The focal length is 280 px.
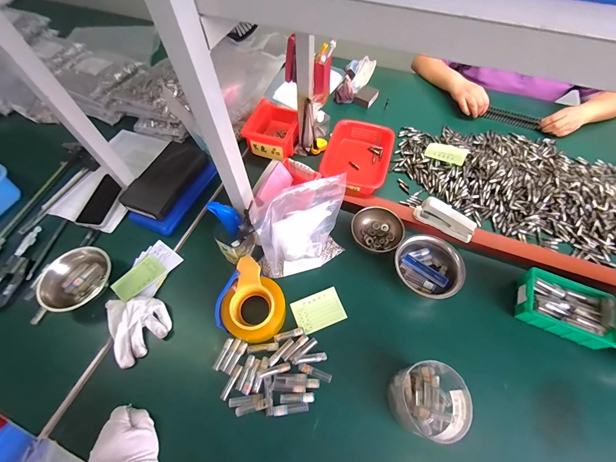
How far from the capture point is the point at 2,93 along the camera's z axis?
2.634ft

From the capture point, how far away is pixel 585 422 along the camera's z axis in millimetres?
449

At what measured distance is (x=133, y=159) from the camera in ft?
2.421

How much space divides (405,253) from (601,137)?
0.706m

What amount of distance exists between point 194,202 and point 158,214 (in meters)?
0.090

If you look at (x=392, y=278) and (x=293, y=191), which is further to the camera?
(x=392, y=278)

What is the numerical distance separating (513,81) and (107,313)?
4.002ft

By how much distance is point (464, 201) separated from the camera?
655 mm

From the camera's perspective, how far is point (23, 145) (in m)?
0.783

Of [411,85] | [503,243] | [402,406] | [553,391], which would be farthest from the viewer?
[411,85]

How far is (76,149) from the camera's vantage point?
72.3 centimetres

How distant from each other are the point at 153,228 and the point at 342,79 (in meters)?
0.709

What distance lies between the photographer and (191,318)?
0.544 m

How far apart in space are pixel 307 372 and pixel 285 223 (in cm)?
27.0

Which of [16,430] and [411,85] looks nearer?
[16,430]

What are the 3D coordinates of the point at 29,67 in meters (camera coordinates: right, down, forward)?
(-0.475, -0.279, 0.474)

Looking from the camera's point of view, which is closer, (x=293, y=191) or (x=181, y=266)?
(x=293, y=191)

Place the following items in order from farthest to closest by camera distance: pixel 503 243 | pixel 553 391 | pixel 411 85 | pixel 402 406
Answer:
pixel 411 85 > pixel 503 243 > pixel 553 391 > pixel 402 406

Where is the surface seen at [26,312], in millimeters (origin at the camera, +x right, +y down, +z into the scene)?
(-534, 154, 529)

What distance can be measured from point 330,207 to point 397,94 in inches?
20.25

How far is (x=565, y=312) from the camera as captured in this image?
0.496 meters

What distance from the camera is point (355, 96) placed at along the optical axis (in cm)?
82.9

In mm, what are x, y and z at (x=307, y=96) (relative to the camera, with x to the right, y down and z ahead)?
(-1, -303, 627)
